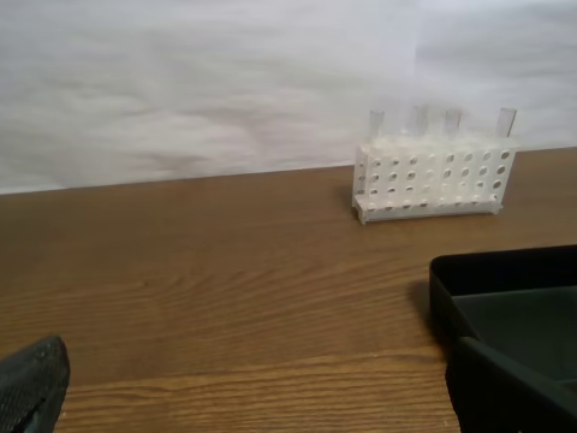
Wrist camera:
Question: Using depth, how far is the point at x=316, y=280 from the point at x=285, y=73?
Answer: 32.7 cm.

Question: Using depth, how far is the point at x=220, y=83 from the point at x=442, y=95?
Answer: 34.8 cm.

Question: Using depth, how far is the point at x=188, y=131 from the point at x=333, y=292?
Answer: 35.3 cm.

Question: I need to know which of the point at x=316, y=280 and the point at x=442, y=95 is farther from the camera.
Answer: The point at x=442, y=95.

